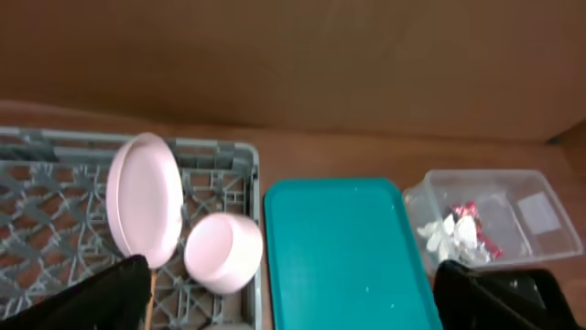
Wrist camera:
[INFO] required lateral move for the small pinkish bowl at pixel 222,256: left
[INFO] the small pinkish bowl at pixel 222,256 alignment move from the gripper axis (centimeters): 9.6 to the left; 21.3 down
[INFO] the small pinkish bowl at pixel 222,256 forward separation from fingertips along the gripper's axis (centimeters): 23.5
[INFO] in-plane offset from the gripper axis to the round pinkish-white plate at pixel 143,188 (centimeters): 21.7 to the left; 14.4 down
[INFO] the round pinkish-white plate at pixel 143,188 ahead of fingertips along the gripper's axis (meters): 0.296
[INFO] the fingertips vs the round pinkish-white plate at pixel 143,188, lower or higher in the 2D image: lower
